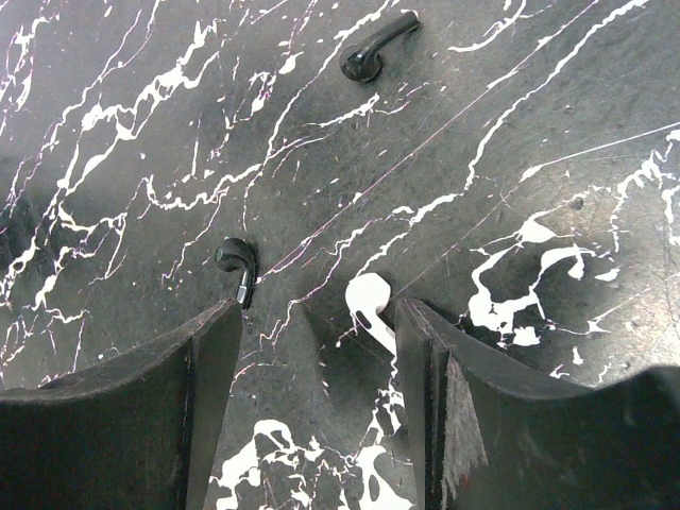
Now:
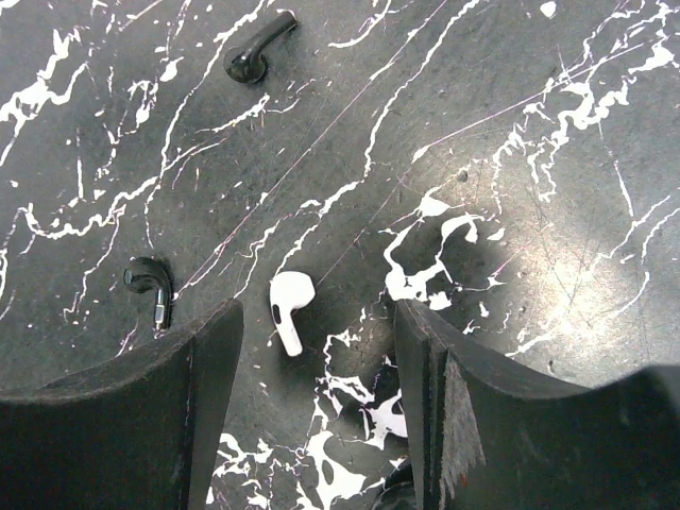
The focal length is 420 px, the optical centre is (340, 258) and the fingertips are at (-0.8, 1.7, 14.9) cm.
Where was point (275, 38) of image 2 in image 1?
[394, 38]
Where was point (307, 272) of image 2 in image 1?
[388, 280]
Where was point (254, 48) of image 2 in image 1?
[371, 47]
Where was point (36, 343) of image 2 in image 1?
[136, 300]
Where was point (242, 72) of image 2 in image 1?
[356, 70]
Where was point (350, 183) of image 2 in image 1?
[447, 194]
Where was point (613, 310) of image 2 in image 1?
out of view
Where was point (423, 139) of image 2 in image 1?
[537, 157]
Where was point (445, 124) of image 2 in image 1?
[566, 144]
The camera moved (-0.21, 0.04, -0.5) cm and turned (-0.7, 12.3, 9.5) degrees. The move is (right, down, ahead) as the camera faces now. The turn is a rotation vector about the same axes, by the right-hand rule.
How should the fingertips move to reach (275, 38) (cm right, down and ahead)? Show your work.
Same point in image 1: (394, 38)
Lens distortion: small
Corrected for the turn = (394, 38) rotated by (0.7, -12.3, -9.5) degrees = (266, 32)
Shift in x = 266 - 275 = -9 px, too small to triangulate
Depth by eye: about 15.5 cm
Right of the camera = (x - centre x) * depth / focal length = (275 - 340) * 15.5 / 420 = -2.4 cm
Down from the camera = (y - centre y) * depth / focal length = (38 - 258) * 15.5 / 420 = -8.1 cm
Offset = (right, down, depth) - fingertips = (-2.4, -8.1, 15.5) - (-0.8, 1.7, 14.9) = (-1.6, -9.8, 0.6) cm
Between the fingers? no
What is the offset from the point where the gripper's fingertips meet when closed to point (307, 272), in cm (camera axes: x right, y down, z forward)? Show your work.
Same point in image 1: (388, 280)
Lens distortion: small
Corrected for the turn = (388, 280) rotated by (0.7, -12.3, -9.5) degrees = (300, 274)
Shift in x = 300 - 307 = -7 px, too small to triangulate
Depth by eye: about 16.4 cm
Right of the camera = (x - centre x) * depth / focal length = (307 - 340) * 16.4 / 420 = -1.3 cm
Down from the camera = (y - centre y) * depth / focal length = (272 - 258) * 16.4 / 420 = 0.5 cm
Offset = (right, down, depth) - fingertips = (-1.3, 0.5, 16.4) - (-0.8, 1.7, 14.9) = (-0.5, -1.2, 1.5) cm
Between the fingers? no
